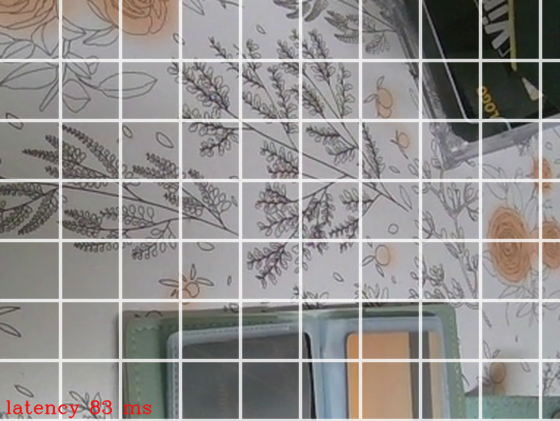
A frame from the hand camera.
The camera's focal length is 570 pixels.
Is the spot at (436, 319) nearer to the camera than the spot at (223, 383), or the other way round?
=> spot at (223, 383)
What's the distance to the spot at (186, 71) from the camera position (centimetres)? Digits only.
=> 19.6
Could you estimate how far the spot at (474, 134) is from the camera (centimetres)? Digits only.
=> 26.8
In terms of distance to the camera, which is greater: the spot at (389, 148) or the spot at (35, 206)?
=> spot at (389, 148)
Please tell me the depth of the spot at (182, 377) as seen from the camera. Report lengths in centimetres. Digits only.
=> 16.4
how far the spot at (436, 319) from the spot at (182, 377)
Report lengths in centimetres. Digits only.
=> 12.6
